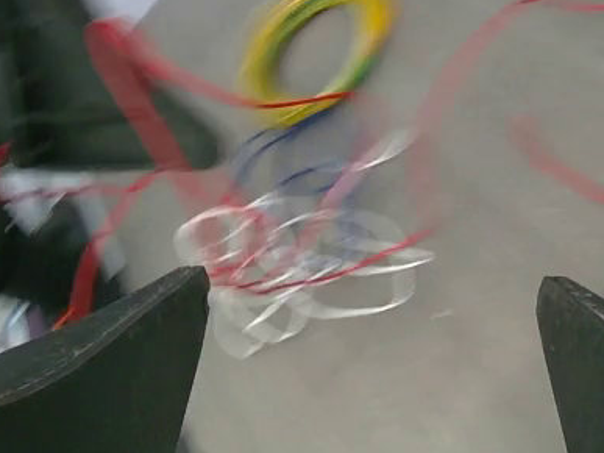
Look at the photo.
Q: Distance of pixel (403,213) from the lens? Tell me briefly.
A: Roughly 360 millimeters.
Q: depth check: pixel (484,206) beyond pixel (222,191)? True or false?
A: false
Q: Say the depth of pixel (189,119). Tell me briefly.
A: Roughly 272 millimeters.
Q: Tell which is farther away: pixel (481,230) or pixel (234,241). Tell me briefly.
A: Pixel (234,241), I'd say.
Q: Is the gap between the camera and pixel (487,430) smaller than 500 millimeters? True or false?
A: true
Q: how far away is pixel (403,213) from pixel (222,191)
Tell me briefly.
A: approx 166 millimeters
